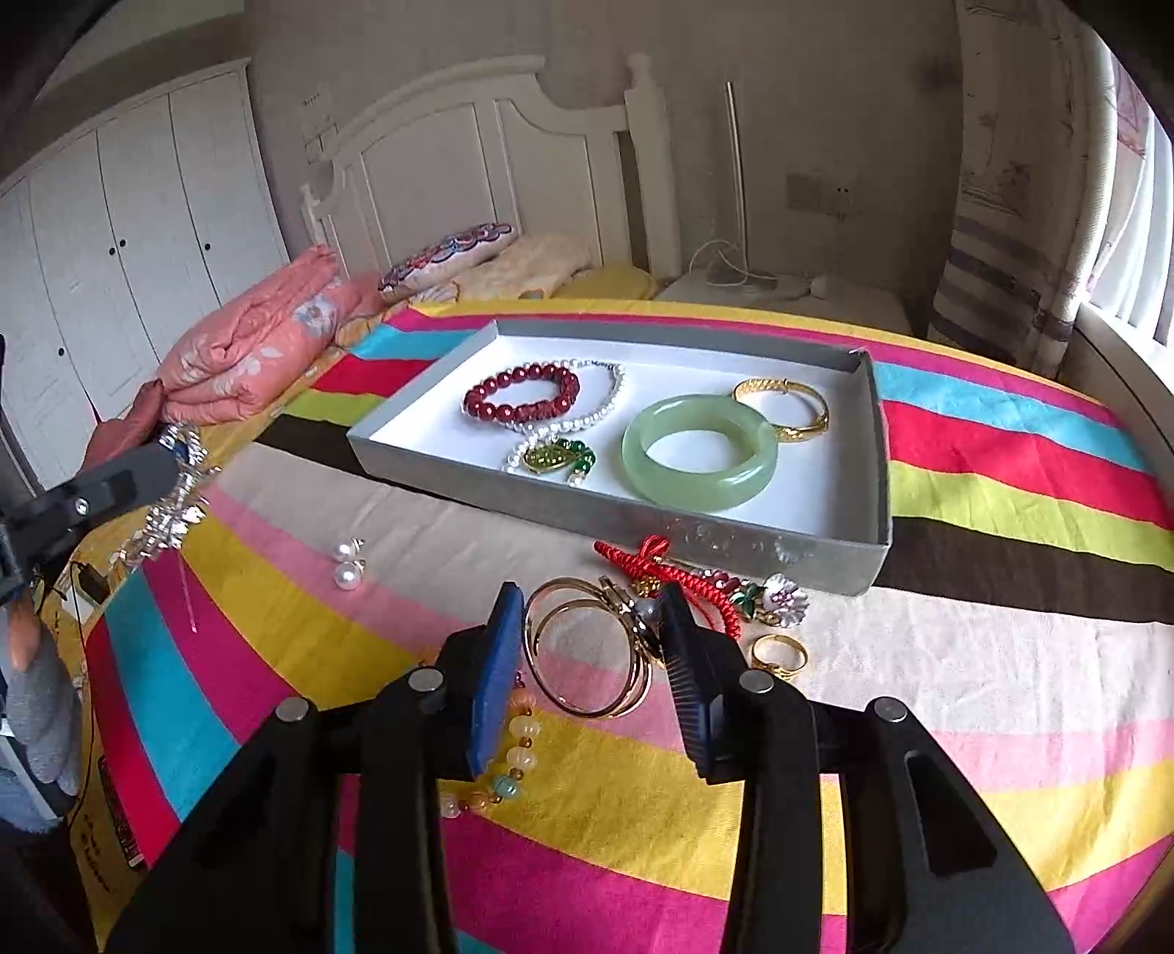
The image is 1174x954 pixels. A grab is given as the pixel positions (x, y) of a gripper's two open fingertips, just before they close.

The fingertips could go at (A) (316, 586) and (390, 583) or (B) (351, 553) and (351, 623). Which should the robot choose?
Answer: A

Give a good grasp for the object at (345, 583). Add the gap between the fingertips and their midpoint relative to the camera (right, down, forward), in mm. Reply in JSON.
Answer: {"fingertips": [[309, 597], [400, 556]], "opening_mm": 57, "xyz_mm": [-121, 47, 204]}

